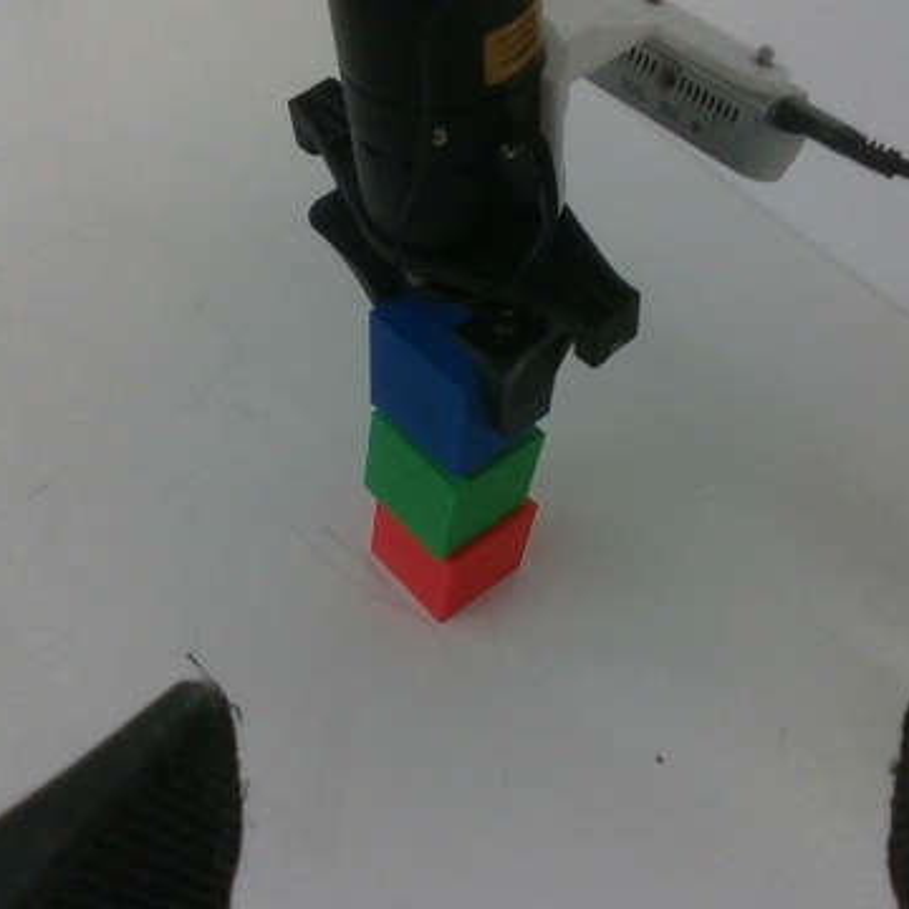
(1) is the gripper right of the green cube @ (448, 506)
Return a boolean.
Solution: true
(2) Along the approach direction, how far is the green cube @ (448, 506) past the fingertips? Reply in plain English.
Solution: Measured along the approach axis, the fingertips are short of the green cube @ (448, 506) by 311 mm.
